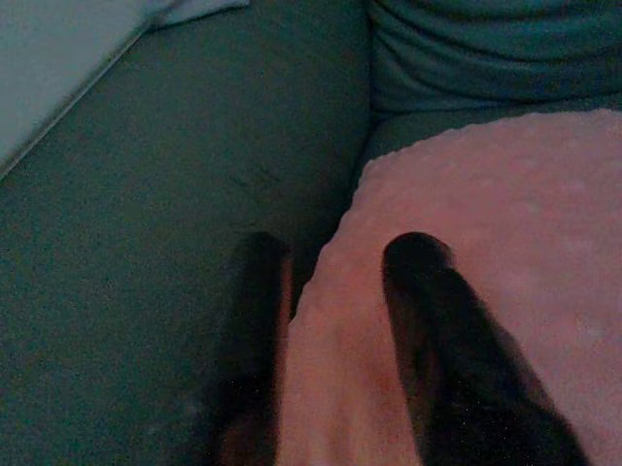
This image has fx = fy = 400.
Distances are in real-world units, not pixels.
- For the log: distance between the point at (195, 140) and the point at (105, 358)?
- 12.2 centimeters
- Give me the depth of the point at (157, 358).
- 15.5 centimeters
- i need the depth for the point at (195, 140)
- 21.8 centimeters
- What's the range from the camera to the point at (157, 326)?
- 16.2 centimeters
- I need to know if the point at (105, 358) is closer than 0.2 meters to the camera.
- yes
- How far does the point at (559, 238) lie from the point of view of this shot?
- 12.7 centimeters
